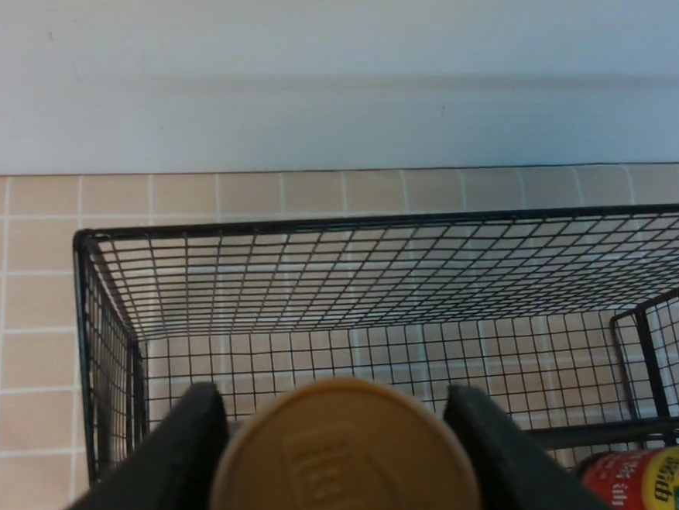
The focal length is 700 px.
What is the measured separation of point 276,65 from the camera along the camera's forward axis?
391 mm

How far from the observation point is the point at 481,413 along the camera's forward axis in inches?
4.04

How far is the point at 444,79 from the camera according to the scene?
1.397ft

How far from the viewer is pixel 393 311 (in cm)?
51.2

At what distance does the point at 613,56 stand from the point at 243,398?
317mm

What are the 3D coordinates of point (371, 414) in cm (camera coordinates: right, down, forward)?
(0.4, 2.0, 8.8)

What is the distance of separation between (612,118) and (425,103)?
0.492 feet

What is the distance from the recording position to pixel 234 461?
0.085m

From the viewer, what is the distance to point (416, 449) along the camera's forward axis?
0.087 meters

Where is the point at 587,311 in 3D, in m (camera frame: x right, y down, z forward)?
(0.189, 0.043, 0.540)

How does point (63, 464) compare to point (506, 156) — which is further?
point (506, 156)

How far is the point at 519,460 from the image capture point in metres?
0.089

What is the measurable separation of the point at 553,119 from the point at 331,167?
0.163 m

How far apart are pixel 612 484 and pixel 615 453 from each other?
42 mm

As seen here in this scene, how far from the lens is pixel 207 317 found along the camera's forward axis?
0.484m

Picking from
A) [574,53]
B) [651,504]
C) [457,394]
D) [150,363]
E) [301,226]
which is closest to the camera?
[457,394]

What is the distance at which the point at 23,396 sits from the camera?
1.481ft

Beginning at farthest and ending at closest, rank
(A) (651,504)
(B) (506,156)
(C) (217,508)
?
(B) (506,156) → (A) (651,504) → (C) (217,508)

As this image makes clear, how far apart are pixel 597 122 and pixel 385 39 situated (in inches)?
8.27

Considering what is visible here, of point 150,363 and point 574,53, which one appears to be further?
point 150,363

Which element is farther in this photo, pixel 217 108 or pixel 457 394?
pixel 217 108

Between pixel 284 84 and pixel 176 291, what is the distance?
0.165 metres

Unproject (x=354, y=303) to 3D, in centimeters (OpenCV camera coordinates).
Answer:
(1.1, 3.5, 50.7)
